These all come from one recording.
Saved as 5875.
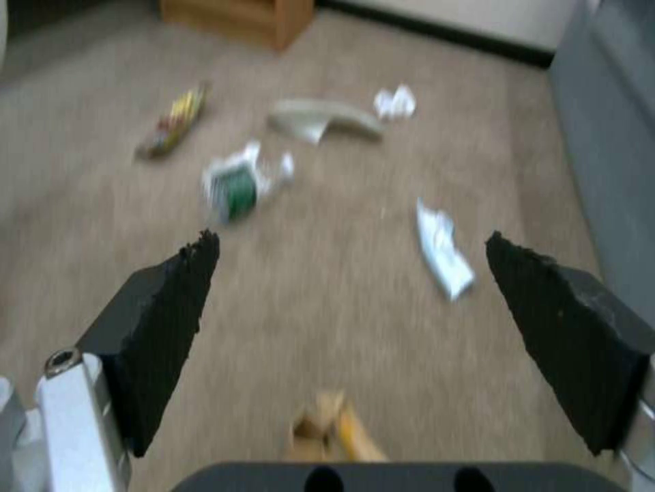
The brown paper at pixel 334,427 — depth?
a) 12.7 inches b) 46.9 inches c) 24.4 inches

a

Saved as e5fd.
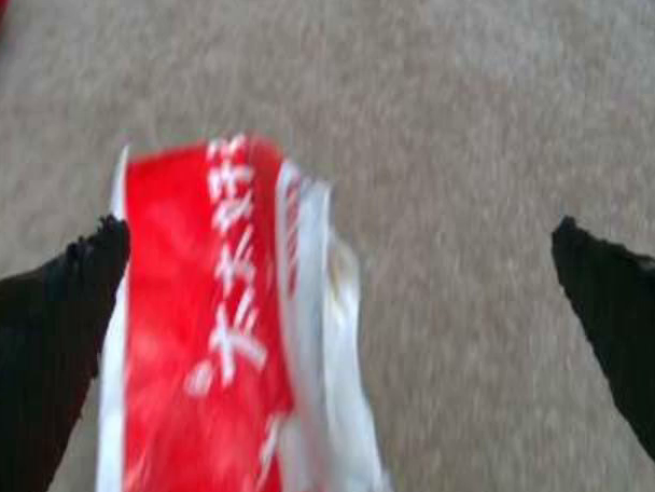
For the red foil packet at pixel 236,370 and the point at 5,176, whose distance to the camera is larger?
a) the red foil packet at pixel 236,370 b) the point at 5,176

b

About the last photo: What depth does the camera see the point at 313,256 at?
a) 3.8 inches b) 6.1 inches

b

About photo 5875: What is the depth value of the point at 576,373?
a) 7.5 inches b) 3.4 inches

b

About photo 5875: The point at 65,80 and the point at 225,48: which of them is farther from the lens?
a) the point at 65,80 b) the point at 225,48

b

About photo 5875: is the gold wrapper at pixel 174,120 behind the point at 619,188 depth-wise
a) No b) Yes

b

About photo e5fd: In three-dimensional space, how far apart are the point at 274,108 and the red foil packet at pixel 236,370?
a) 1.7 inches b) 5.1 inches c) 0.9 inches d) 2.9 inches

b

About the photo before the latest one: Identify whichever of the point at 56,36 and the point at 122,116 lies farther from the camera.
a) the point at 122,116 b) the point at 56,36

b

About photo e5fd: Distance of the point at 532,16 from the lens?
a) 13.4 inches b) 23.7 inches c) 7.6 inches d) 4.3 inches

a

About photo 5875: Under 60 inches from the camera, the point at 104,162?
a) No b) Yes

b

